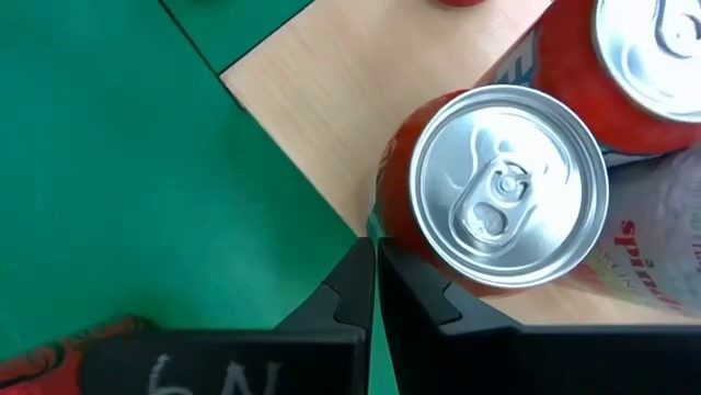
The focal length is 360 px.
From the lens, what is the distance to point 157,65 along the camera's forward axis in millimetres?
262

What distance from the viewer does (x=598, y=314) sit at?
21.3cm

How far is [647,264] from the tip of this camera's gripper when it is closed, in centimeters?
9.1

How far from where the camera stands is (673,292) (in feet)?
0.380

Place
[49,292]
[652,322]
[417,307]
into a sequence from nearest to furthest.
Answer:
[417,307]
[652,322]
[49,292]

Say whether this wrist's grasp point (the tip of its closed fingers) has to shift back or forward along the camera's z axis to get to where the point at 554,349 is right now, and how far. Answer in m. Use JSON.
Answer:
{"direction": "back", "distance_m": 0.074}

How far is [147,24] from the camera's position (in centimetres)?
26.5

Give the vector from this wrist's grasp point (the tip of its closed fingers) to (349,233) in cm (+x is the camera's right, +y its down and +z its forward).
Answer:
(-0.9, 0.8, 14.9)

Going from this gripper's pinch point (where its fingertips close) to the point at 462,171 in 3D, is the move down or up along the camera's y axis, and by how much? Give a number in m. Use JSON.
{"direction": "up", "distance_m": 0.025}

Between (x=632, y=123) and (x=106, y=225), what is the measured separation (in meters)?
0.297

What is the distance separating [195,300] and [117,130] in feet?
0.443

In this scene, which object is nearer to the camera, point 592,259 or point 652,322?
point 592,259

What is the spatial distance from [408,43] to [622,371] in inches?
8.66

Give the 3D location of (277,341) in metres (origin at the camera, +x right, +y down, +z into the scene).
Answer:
(-0.007, 0.015, 0.036)

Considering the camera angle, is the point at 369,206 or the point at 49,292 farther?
the point at 49,292

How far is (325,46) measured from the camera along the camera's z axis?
22.3cm

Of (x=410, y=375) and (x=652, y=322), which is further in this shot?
(x=652, y=322)

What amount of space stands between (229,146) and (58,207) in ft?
0.417

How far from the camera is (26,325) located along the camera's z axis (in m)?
0.242

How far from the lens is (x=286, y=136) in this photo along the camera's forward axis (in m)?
0.217

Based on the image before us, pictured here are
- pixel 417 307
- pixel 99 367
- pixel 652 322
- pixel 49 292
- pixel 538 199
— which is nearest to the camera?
pixel 99 367

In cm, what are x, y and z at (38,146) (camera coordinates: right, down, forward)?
(-22.2, -3.5, 25.4)

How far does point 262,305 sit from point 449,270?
0.620 feet

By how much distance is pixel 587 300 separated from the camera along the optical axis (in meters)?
0.214

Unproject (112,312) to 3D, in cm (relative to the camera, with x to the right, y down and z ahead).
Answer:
(-16.4, 8.1, 24.6)

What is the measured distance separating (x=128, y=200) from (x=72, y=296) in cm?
7.6

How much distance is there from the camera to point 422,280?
0.247 ft
